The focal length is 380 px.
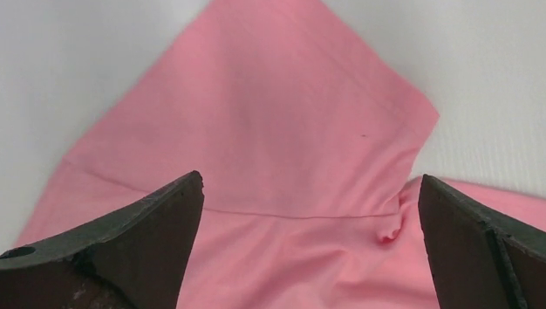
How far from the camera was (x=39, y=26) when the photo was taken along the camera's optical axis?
0.787 feet

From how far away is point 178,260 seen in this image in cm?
12.7

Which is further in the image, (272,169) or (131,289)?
(272,169)

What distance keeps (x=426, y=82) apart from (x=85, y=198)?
23.6 cm

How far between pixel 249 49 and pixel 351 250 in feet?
0.494

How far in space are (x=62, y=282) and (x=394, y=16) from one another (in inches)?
9.51

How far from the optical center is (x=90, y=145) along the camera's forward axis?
0.807 feet

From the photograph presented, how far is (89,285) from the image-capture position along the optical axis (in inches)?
3.07

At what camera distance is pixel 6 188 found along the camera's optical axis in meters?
0.247

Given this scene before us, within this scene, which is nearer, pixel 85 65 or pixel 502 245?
pixel 502 245

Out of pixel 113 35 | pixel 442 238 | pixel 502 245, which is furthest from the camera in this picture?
pixel 113 35

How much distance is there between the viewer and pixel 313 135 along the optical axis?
0.819 ft

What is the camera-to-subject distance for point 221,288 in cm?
25.6

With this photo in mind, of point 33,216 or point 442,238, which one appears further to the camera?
point 33,216

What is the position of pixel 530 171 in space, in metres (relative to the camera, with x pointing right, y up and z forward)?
(0.188, -0.013, 0.256)

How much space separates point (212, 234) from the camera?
25.3 centimetres

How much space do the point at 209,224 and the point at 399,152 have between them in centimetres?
13.6

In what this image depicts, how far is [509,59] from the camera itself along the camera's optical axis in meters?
0.250

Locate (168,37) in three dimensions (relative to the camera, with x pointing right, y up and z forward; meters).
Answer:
(-0.065, 0.074, 0.242)

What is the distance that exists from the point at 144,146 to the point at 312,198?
113mm

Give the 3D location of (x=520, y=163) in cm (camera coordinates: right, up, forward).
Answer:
(18.0, -0.7, 25.6)

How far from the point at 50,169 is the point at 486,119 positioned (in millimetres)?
290

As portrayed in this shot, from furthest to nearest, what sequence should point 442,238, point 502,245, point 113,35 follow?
point 113,35, point 442,238, point 502,245
